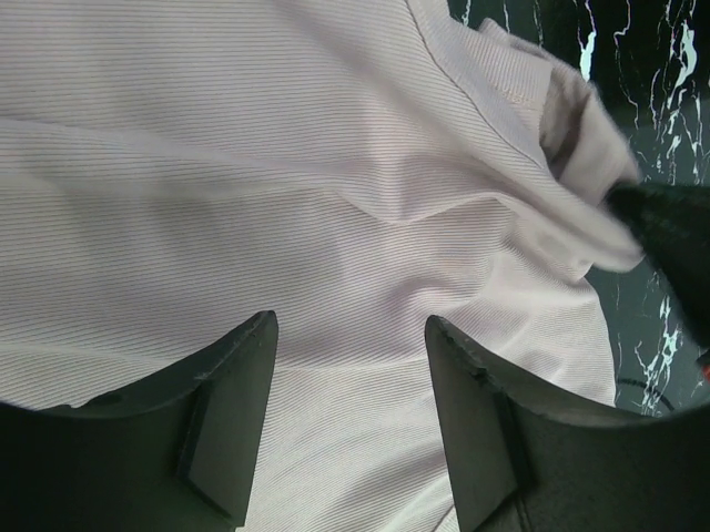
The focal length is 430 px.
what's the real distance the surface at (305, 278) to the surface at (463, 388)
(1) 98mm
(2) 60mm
1
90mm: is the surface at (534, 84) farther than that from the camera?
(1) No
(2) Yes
2
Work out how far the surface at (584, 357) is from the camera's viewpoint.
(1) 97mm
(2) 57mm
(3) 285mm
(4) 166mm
3
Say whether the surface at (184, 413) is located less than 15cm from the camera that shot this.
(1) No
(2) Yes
2
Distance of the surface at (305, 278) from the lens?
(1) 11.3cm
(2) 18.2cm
2
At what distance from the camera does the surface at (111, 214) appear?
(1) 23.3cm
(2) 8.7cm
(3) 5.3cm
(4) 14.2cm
4
